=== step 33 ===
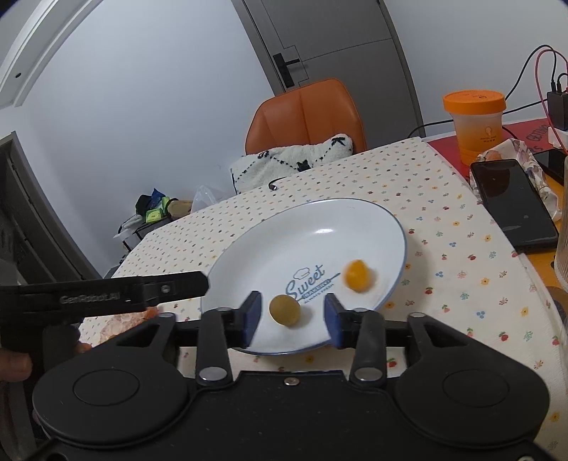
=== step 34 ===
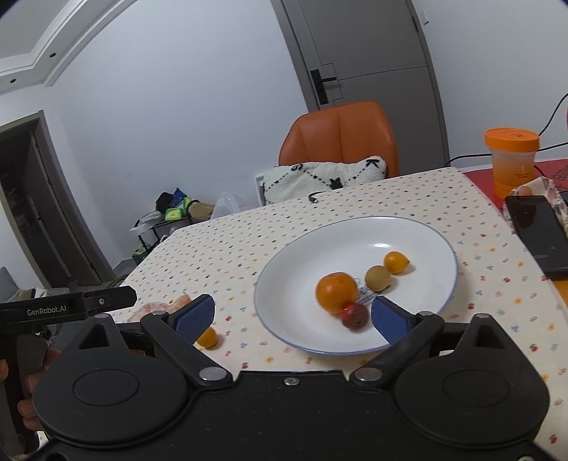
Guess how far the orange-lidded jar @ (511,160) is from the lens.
~11 inches

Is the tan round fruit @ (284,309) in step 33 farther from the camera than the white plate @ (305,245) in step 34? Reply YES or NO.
NO

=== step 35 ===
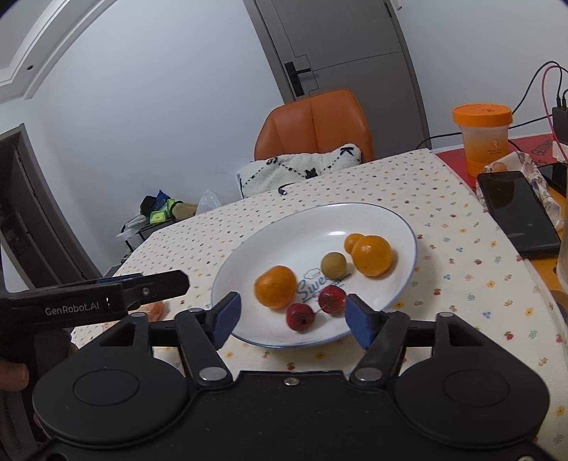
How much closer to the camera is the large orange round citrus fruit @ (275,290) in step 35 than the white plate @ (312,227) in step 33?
3 inches

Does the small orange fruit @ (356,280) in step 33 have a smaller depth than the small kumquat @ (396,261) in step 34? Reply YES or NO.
YES

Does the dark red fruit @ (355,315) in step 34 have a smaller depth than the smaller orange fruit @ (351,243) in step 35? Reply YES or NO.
YES

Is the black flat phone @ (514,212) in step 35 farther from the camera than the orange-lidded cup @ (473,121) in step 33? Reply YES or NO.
NO

